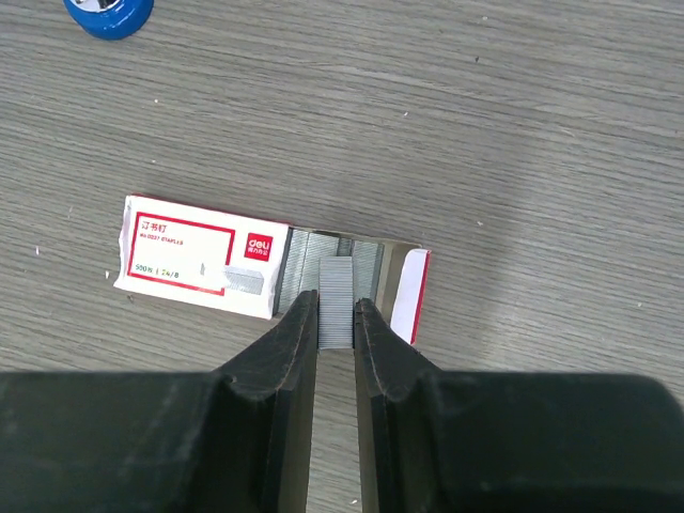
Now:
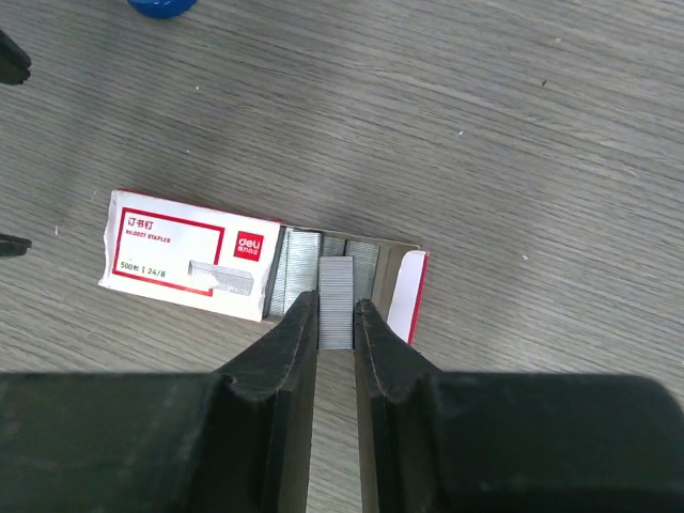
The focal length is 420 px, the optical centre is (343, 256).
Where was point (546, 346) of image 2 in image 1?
[510, 304]
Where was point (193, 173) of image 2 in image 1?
[161, 181]
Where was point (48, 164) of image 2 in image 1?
[23, 188]
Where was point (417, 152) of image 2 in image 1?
[367, 136]
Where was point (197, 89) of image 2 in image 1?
[156, 102]
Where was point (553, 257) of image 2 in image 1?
[505, 219]
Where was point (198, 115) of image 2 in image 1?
[159, 127]
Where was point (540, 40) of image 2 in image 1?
[468, 20]
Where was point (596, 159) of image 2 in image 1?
[534, 124]
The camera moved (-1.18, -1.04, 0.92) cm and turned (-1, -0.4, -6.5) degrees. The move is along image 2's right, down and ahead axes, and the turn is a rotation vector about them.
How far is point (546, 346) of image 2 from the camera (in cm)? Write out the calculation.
Match in image 1: (510, 304)
Lens distortion: small
With the camera's turn undone = (510, 304) rotated by (1, 0.4, 6.5) degrees = (507, 315)
Parallax in x = 507 - 546 = -39 px
Pixels from centre = 507 - 343 = 164 px
Depth = (focal length · move right - pixels from centre · move ahead) / parallax = (420 · (-1.18) - 164 · 0.92) / (-39) = (-495.6 - 150.88) / (-39) = -646.48 / (-39) = 16.6 cm
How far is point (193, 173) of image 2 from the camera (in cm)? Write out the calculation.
Match in image 1: (161, 181)
Lens distortion: small
With the camera's turn undone = (161, 181) rotated by (1, 0.4, 6.5) degrees = (174, 154)
Parallax in x = 174 - 193 = -19 px
Pixels from centre = 174 - 343 = -169 px
Depth = (focal length · move right - pixels from centre · move ahead) / parallax = (420 · (-1.18) - (-169) · 0.92) / (-19) = (-495.6 - (-155.48)) / (-19) = -340.12 / (-19) = 17.9 cm
